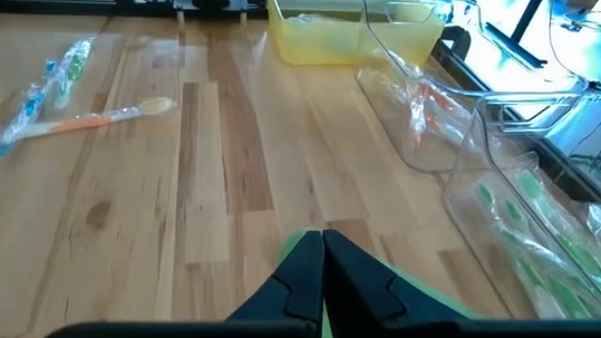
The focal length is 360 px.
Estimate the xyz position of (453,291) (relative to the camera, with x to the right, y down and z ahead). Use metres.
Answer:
(0.122, 0.099, 0.288)

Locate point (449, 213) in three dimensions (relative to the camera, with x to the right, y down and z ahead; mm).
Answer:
(145, 44, 352)

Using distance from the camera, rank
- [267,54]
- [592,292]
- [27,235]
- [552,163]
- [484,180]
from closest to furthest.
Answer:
[592,292] → [27,235] → [484,180] → [552,163] → [267,54]

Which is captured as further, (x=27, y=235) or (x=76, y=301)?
(x=27, y=235)

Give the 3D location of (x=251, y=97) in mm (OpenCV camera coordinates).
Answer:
(-63, -91, 465)

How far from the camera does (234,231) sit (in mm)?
308

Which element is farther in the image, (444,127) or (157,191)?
(444,127)

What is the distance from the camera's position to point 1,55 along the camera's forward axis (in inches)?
18.60

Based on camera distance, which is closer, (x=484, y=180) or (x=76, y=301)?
(x=76, y=301)

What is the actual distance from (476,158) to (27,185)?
448 millimetres

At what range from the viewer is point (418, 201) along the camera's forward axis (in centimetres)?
36.0

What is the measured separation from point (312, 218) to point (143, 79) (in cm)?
30.3

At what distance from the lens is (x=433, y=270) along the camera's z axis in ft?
0.988

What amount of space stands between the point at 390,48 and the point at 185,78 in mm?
302

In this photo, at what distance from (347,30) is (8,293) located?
0.482m

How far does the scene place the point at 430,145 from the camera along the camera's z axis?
1.386ft

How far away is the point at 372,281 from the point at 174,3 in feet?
2.141

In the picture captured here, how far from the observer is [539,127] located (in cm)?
42.3

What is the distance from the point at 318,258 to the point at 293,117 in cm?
36.9

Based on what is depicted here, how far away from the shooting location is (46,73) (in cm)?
44.4

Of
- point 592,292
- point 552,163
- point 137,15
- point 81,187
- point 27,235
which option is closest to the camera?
point 592,292

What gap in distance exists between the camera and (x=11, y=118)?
382 mm

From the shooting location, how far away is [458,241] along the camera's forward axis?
328 millimetres
